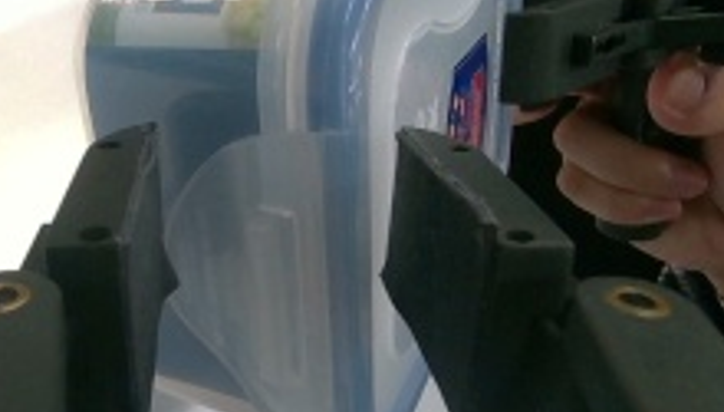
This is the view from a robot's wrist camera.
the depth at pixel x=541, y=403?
86 mm
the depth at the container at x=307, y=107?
120 mm
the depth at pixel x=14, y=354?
62 mm
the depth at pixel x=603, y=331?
76 mm
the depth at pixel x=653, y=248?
319 mm
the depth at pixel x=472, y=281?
86 mm
